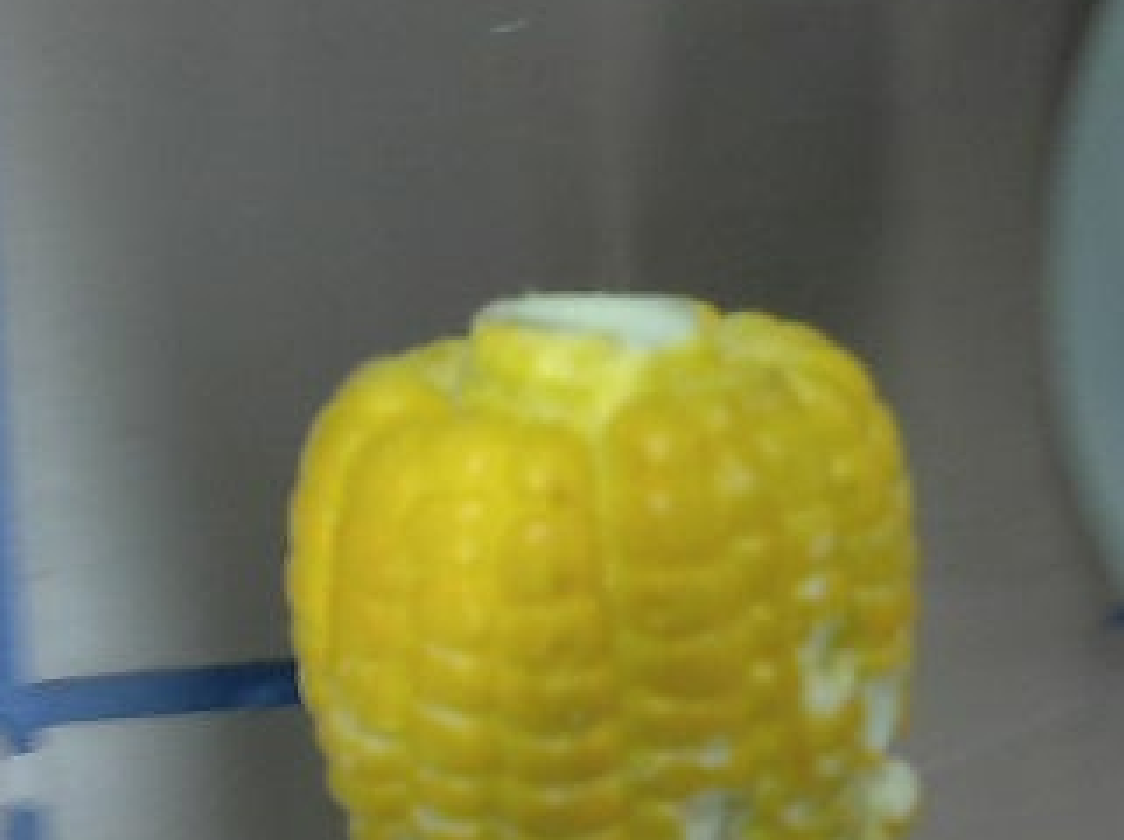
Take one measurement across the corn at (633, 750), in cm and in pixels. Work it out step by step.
True size ≈ 4.8 cm
Opposite edges: (326, 755), (886, 747)
Size in pixels = √((886 - 326)² + (755 - 747)²) = 560 px
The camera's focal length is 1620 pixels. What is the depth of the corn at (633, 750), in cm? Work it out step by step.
Distance = focal length · true size / size in pixels = 1620 · 4.8 / 560 = 13.9 cm
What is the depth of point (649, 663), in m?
0.127
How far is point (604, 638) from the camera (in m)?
0.127
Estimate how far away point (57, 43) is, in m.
0.328
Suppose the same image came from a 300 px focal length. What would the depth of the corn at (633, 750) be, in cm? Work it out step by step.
Distance = focal length · true size / size in pixels = 300 · 4.8 / 560 = 2.6 cm
